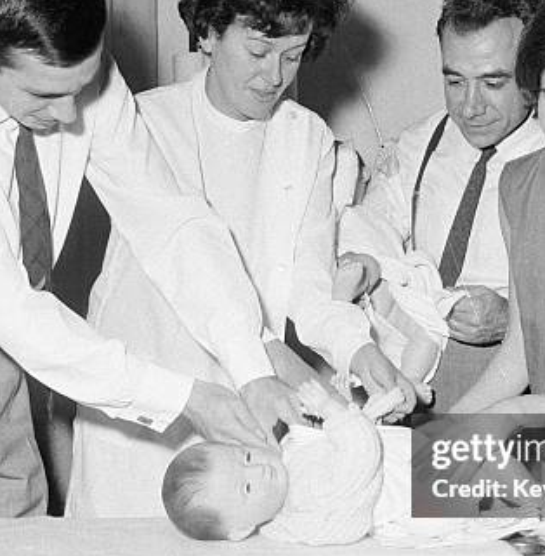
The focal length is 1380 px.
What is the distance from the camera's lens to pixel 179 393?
227 cm

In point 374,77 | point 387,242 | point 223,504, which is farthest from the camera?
point 374,77

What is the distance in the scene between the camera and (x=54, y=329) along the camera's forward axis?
226 centimetres

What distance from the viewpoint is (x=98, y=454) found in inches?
110

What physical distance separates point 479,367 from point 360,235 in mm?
381

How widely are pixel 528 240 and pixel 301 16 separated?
0.63 metres

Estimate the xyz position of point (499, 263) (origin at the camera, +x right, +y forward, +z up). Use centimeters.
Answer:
(47, 286, 3)

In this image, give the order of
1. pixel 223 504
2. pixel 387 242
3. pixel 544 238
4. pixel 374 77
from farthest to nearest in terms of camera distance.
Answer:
pixel 374 77
pixel 387 242
pixel 544 238
pixel 223 504

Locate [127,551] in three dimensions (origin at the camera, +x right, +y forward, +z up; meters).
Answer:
(-0.21, 2.02, -0.40)

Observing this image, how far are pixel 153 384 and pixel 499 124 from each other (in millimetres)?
1003

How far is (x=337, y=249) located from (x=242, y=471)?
930 mm

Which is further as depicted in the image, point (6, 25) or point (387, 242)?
point (387, 242)

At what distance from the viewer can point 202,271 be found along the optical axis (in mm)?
2566

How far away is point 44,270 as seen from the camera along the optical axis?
2.56 metres

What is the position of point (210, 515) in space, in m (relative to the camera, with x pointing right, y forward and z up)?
(-0.09, 2.10, -0.36)

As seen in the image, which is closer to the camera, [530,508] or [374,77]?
[530,508]

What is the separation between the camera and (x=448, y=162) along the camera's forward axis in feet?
9.73

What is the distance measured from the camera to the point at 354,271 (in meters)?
2.80

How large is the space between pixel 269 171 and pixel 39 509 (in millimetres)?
815

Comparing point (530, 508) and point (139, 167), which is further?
point (139, 167)

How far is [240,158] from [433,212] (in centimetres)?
44

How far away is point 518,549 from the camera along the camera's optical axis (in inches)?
78.6

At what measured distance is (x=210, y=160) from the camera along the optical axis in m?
2.84
